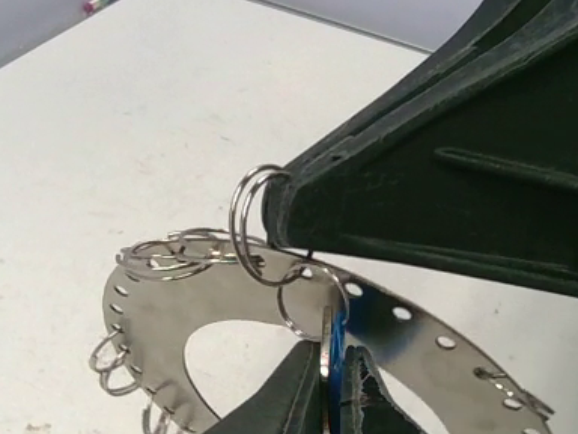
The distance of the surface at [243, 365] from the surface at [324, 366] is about 343 mm.
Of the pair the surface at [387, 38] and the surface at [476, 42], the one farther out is the surface at [387, 38].
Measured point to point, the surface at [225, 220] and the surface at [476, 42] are 434 mm apart.
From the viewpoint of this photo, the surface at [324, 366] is 129 mm away.
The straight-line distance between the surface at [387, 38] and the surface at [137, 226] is 417 mm.
